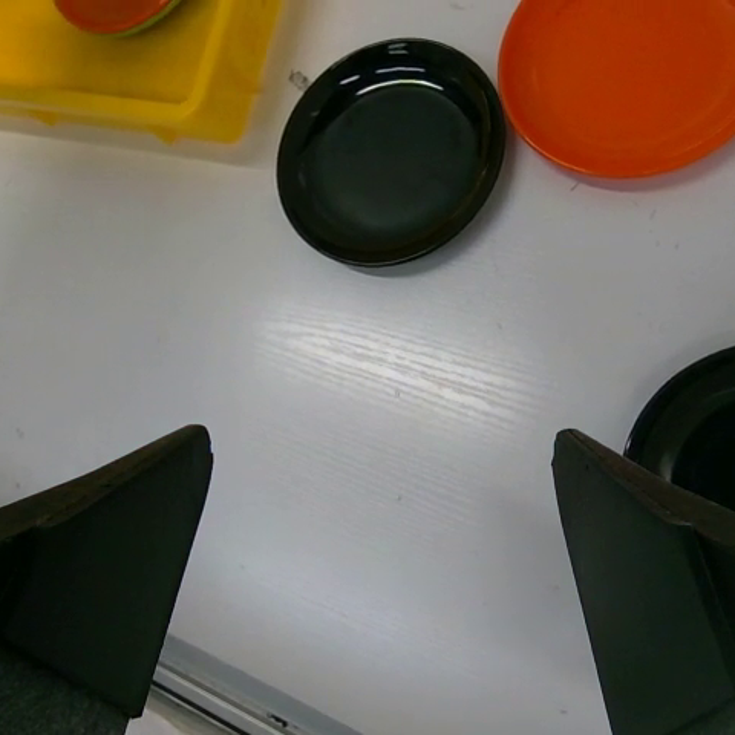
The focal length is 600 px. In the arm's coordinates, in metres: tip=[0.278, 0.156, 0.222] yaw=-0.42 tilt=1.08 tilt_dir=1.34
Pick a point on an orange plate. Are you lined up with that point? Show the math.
Orange plate: pixel (619, 88)
Where the gripper would land if lowered straight down: (514, 458)
Error right in the image: about 0.068 m
Error up in the image: about 0.211 m
Image right, in the arm's axes = (cos(yaw), sin(yaw)) = (cos(-0.42), sin(-0.42)) = (0.913, -0.408)
Image up, in the arm's axes = (-sin(yaw), cos(yaw)) = (0.408, 0.913)
Move = error right * image right + error up * image up = 0.068 * (0.913, -0.408) + 0.211 * (0.408, 0.913) = (0.148, 0.165) m
Target = tip + move = (0.278, 0.156) + (0.148, 0.165) = (0.426, 0.321) m
Length of the move = sqrt(0.148^2 + 0.165^2) = 0.222 m
Lined up (within 0.02 m)? 0.222 >= 0.02, so no
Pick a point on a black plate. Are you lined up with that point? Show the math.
Black plate: pixel (391, 160)
Where the gripper would land if lowered straight down: (514, 458)
Error right in the image: about -0.071 m
Error up in the image: about 0.188 m
Image right, in the arm's axes = (cos(yaw), sin(yaw)) = (cos(-0.42), sin(-0.42)) = (0.913, -0.408)
Image up, in the arm's axes = (-sin(yaw), cos(yaw)) = (0.408, 0.913)
Move = error right * image right + error up * image up = -0.071 * (0.913, -0.408) + 0.188 * (0.408, 0.913) = (0.012, 0.201) m
Target = tip + move = (0.278, 0.156) + (0.012, 0.201) = (0.290, 0.357) m
Length of the move = sqrt(0.012^2 + 0.201^2) = 0.201 m
Lined up (within 0.02 m)? 0.201 >= 0.02, so no
